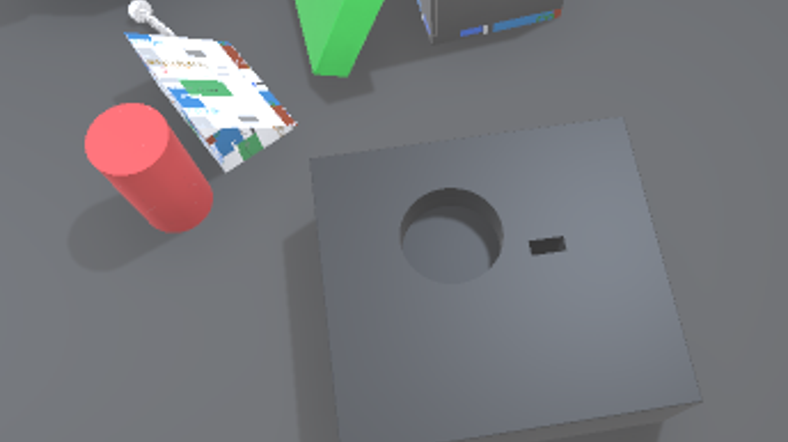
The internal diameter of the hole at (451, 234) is 5 centimetres.
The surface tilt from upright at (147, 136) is 90°.
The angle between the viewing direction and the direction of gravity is 25°.
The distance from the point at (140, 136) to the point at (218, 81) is 9 centimetres.
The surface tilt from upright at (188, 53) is 47°.
